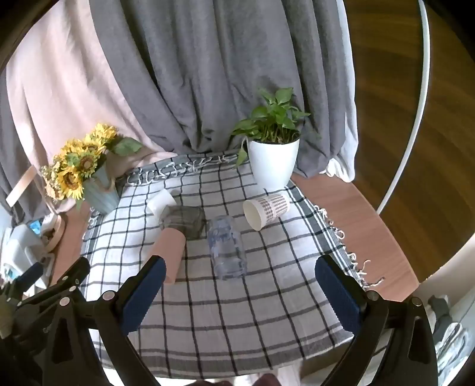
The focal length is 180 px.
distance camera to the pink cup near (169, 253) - 33.2cm
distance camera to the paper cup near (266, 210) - 39.1cm
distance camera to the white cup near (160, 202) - 43.6cm
